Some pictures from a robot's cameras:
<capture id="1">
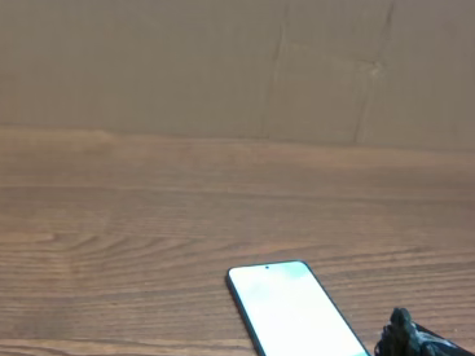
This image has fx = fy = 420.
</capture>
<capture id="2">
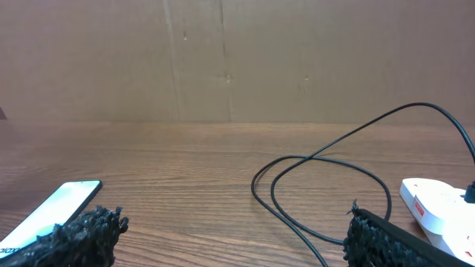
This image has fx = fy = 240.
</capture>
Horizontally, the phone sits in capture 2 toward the left.
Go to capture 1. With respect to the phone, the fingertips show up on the left side of the frame.
